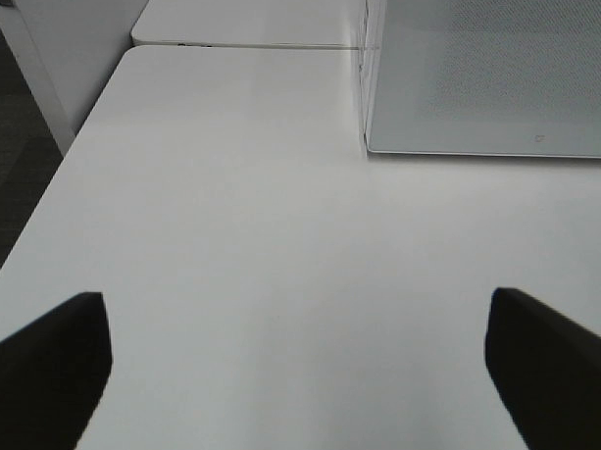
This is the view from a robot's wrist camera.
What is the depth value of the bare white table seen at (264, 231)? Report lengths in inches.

17.9 in.

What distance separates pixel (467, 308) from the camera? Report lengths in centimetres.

39.4 cm.

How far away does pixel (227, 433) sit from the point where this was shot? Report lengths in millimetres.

341 mm.

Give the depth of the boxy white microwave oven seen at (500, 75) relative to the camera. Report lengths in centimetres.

41.9 cm.

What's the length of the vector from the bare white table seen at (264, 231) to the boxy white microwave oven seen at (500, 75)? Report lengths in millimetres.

252 mm.

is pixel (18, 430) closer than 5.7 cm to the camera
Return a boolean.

False

